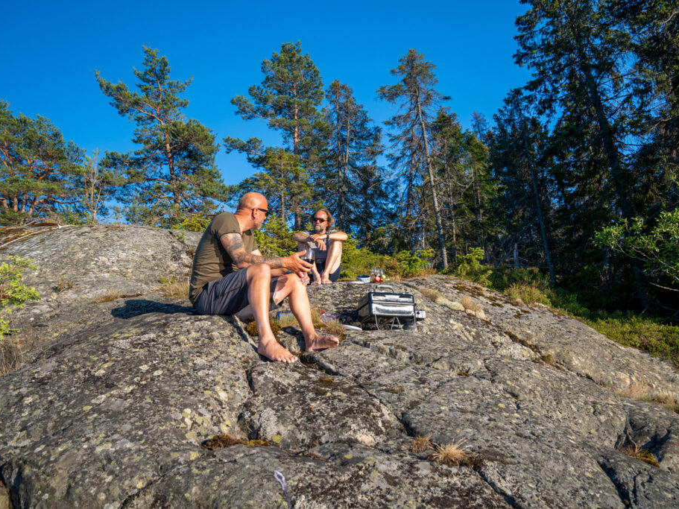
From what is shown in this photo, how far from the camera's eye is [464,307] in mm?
7145

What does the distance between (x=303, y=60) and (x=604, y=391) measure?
2681 cm

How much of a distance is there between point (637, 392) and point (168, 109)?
26916 millimetres

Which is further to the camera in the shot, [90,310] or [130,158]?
[130,158]

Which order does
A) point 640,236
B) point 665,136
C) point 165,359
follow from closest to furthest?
point 165,359, point 640,236, point 665,136

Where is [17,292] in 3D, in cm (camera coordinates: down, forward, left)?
(51, 525, 432)

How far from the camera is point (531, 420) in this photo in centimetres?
334

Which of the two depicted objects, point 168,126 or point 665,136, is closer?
point 665,136

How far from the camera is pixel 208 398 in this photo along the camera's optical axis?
3162 millimetres

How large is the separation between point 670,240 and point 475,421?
8.25 meters

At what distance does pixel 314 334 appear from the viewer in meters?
4.29

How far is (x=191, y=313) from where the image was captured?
484 centimetres

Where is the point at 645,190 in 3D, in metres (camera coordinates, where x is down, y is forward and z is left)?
(-2.15, 12.47, -10.23)

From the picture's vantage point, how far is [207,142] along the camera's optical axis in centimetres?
2289

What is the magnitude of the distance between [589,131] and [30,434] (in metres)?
17.9

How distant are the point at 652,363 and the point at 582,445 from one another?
4838 mm

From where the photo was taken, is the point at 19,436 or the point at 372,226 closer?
the point at 19,436

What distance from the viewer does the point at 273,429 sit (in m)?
3.02

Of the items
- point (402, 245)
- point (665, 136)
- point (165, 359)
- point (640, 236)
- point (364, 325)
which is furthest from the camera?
point (402, 245)

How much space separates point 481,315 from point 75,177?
25.9 m

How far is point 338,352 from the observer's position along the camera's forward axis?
13.8ft

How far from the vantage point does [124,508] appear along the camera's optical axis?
2.22 meters

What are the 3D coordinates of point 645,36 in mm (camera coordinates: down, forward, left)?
(-6839, 11708, -9630)
